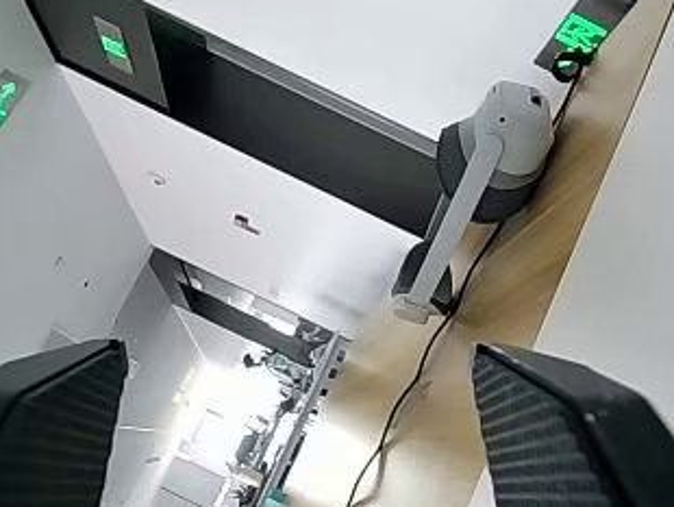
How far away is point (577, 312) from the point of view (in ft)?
1.385

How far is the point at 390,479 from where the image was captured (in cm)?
67.6

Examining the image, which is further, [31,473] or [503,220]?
[503,220]

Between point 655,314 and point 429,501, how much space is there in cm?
27.3

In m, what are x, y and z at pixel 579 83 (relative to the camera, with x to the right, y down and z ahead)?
(0.259, -0.179, 0.742)

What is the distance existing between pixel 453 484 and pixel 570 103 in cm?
45.4

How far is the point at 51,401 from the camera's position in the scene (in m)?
0.076

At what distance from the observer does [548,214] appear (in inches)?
23.80

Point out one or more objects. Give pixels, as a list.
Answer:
- cable (366, 466)

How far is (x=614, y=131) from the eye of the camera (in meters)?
0.547

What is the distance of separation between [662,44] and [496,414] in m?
0.527

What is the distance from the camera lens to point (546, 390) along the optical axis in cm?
7.5

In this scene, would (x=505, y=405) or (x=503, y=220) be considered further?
(x=503, y=220)

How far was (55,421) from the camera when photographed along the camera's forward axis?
7.7 cm

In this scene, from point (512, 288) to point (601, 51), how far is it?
298 mm

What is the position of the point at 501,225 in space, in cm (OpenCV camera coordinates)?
(18.7, -3.1, 76.5)

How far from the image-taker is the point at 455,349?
68.6cm
